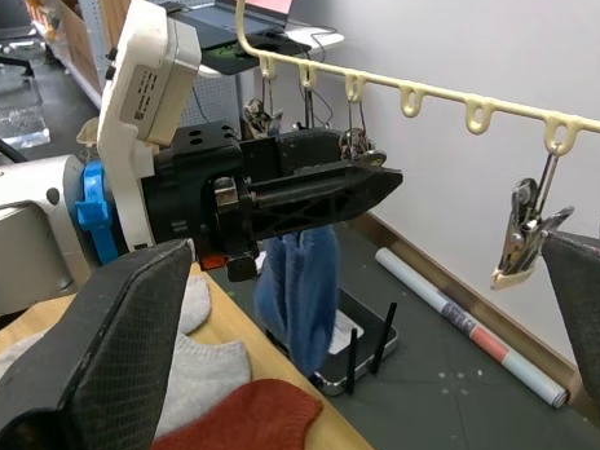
How far from the camera would you say the spot at pixel 32,166 is (centimeters)? No need to be exact. roughly 22 centimetres
Tell me which of the spot at pixel 417,289 and the spot at pixel 84,208 sits nearer to the lens. the spot at pixel 84,208
Next: the spot at pixel 197,163 or the spot at pixel 502,356, which is closer to the camera? the spot at pixel 197,163
Report the depth value at the spot at pixel 226,148. (in centimeters) No need to be exact. roughly 22 centimetres
Find the distance between the spot at pixel 151,97 and the camera. (in centimeters) No need to be exact. roughly 18 centimetres
Determine the distance from the spot at pixel 502,356 to the spot at pixel 151,97. (in centimeters) No need to be exact. roughly 119 centimetres
